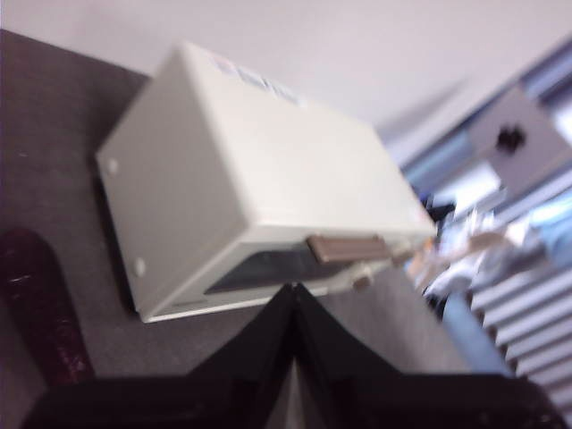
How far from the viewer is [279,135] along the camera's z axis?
39.3cm

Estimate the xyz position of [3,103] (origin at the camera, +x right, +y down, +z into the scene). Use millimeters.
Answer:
(-322, -125, 452)

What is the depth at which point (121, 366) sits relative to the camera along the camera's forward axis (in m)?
0.37

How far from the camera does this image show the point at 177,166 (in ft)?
1.16

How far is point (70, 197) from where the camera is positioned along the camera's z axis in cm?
44.1

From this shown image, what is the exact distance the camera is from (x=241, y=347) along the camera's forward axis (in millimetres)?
89

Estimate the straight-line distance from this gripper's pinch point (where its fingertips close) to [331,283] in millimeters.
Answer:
493

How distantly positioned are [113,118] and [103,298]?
0.902ft

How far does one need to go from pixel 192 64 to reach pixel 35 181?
0.704ft

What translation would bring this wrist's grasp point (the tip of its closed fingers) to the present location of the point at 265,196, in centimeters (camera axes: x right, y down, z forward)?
(-2.2, -4.5, 19.2)

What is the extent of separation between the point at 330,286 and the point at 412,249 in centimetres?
13.6

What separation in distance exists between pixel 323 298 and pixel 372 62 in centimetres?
55.9

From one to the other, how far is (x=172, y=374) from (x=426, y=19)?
0.84 meters

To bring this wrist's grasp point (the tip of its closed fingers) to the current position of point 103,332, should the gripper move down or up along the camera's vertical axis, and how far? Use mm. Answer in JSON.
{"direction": "down", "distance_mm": 79}

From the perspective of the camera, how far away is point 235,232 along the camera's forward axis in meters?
0.30

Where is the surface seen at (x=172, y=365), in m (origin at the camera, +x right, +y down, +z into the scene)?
(-0.119, 0.150, 0.407)

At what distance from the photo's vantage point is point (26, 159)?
43.2cm

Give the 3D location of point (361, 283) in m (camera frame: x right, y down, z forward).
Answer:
(0.103, 0.102, 0.605)

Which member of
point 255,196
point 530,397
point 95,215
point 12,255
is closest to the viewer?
point 530,397

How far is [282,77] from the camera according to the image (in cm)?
82.9

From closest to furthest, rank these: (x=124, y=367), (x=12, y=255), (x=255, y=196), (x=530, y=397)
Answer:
(x=530, y=397) < (x=255, y=196) < (x=12, y=255) < (x=124, y=367)

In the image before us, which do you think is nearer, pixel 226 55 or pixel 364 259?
pixel 364 259

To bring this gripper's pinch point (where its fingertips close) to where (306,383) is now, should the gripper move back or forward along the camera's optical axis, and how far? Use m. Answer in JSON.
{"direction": "back", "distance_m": 0.022}

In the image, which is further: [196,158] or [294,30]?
[294,30]

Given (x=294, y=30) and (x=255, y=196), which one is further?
(x=294, y=30)

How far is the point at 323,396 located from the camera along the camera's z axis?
77 millimetres

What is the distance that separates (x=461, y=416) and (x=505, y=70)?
143.3 cm
